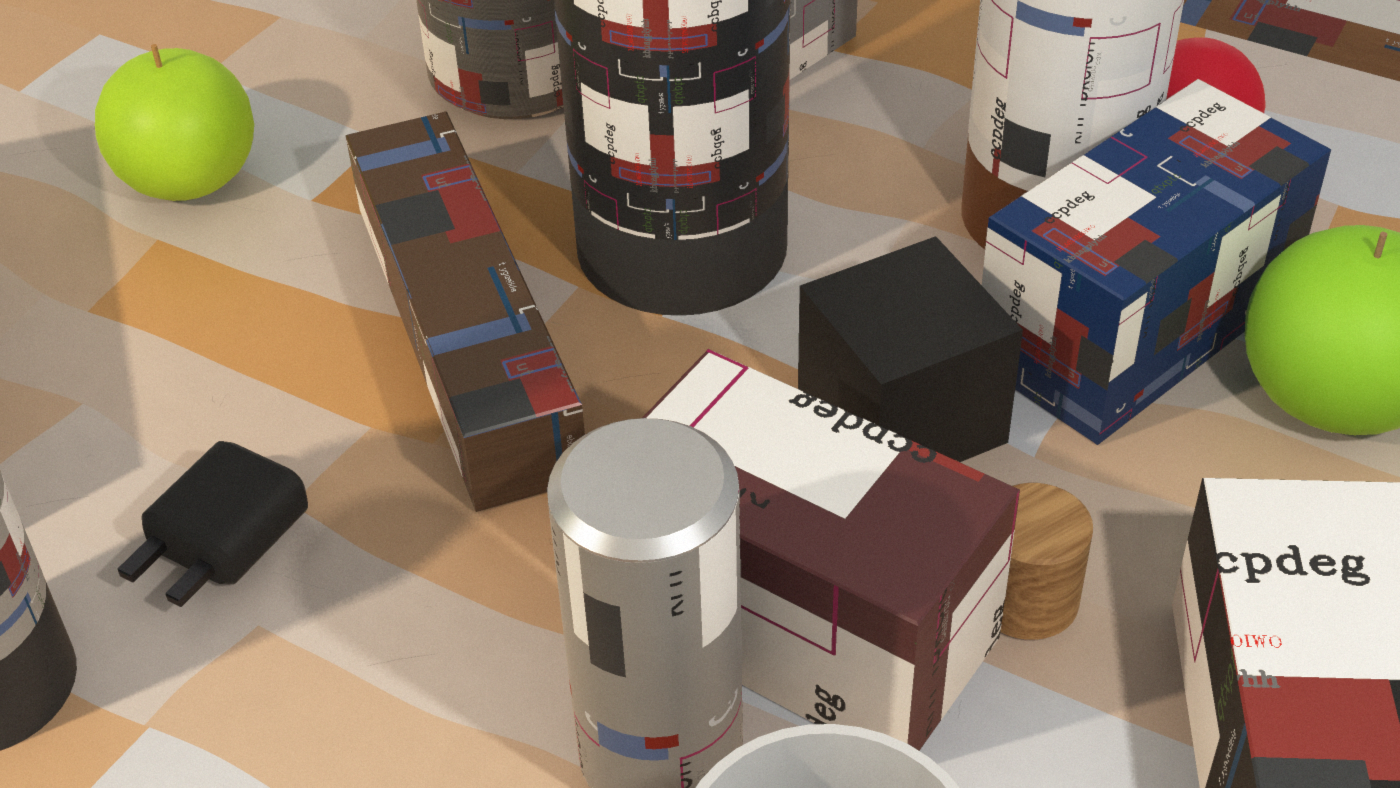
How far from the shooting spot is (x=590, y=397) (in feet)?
2.44

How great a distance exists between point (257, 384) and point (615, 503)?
10.81 inches

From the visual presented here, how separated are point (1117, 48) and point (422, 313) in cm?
27.5

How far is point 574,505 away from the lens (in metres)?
0.52

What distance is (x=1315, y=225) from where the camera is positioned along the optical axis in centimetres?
80.4

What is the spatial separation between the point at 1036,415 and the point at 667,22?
0.20m

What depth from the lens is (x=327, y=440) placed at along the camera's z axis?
729mm

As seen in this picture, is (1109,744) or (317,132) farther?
(317,132)

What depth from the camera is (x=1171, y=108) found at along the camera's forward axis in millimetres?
741

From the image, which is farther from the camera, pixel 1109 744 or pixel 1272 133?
pixel 1272 133

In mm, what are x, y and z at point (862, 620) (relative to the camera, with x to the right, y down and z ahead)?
(49, 68, 580)

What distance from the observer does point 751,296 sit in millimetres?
781

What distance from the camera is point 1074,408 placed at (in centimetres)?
71.6

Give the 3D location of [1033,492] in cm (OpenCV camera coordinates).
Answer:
(11.2, 3.3, 64.6)

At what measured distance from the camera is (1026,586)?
0.63 meters

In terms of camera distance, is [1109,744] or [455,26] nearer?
[1109,744]

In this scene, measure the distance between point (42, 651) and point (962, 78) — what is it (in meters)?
0.48
